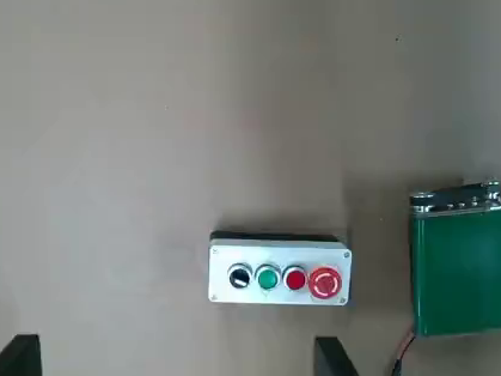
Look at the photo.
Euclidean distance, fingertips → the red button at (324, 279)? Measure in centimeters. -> 41.3 centimeters.
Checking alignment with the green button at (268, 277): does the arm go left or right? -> Right.
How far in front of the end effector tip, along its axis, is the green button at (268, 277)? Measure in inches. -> 15.1 inches.
